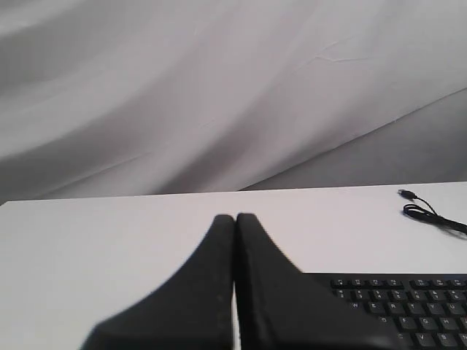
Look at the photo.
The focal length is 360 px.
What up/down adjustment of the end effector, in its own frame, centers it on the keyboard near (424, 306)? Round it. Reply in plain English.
In the gripper's frame, the keyboard near (424, 306) sits relative to its pointing line, up or down, at 14 centimetres down.

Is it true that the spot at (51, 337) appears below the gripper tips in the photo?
Yes.

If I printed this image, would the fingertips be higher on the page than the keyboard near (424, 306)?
Yes.

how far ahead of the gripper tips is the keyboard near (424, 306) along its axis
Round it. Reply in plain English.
In the gripper's forward direction, the gap from the tips to the keyboard near (424, 306) measures 13 centimetres.

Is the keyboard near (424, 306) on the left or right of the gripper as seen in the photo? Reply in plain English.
Compared with the jaws, the keyboard near (424, 306) is off to the right.

